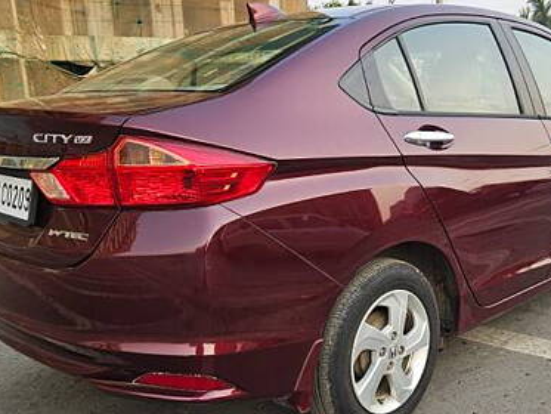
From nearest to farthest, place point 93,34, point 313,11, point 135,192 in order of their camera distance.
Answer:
point 135,192 → point 313,11 → point 93,34

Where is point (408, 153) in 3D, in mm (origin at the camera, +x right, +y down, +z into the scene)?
(491, -198, 2484)

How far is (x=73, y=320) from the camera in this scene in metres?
2.15

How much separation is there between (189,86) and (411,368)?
4.43ft

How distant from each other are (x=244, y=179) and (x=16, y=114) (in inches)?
32.8

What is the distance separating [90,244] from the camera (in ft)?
6.78

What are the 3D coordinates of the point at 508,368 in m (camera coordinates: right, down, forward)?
(1.09, 0.75, 3.06)

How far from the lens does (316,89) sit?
2310mm

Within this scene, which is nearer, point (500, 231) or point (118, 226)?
point (118, 226)

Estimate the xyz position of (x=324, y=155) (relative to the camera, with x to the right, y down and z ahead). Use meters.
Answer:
(0.16, -0.17, 2.22)

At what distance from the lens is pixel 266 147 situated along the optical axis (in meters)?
2.10

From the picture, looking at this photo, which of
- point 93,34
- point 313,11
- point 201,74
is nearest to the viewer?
point 201,74

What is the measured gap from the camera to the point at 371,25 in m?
2.64

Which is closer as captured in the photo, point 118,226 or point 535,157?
point 118,226

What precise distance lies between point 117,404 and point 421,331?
4.39 ft

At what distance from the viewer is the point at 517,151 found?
298 centimetres

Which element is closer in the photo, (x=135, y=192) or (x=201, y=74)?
(x=135, y=192)

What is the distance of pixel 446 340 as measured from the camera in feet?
9.90

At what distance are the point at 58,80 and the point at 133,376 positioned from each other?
39.9 ft

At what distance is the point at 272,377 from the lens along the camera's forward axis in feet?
7.06

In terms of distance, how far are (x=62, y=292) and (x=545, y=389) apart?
2.02m

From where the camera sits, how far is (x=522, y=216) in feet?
9.90

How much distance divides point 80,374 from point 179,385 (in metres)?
0.35
